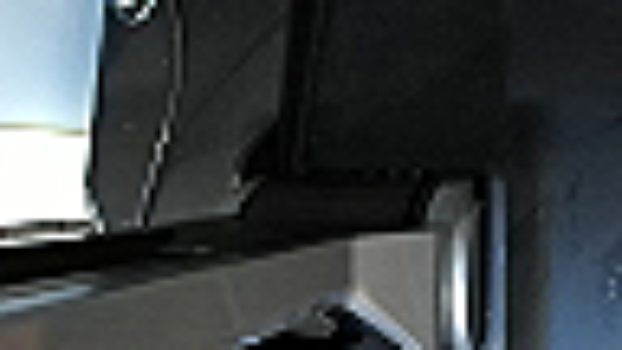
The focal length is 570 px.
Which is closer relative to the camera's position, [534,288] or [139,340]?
[139,340]

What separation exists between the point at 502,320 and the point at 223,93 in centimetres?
31.9

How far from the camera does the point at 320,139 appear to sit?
0.50 m

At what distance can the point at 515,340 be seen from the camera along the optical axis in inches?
14.73

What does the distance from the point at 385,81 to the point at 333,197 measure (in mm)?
155

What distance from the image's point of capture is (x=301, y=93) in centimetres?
51.6

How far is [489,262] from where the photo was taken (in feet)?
1.17

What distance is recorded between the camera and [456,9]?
1.535 ft

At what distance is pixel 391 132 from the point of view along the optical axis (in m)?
0.47

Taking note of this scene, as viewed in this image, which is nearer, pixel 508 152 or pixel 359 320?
pixel 359 320

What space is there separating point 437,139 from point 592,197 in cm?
13.2

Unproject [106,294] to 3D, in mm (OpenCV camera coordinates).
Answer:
(-50, 30, 145)

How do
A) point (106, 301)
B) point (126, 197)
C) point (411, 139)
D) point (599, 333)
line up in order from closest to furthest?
point (106, 301), point (599, 333), point (411, 139), point (126, 197)

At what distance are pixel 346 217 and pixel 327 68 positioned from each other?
0.667 feet

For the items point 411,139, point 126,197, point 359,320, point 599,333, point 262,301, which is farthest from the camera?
point 126,197

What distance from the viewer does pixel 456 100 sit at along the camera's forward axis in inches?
17.76

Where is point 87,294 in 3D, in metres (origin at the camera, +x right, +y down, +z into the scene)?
(-0.053, 0.029, 0.142)

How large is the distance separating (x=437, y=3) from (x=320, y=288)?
33.2 centimetres

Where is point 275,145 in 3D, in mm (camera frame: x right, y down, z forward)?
(-29, -25, 498)

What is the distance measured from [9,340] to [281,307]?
0.10m

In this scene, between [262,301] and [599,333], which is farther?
[599,333]

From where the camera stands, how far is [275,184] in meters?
0.41

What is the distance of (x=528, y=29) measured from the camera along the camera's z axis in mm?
402
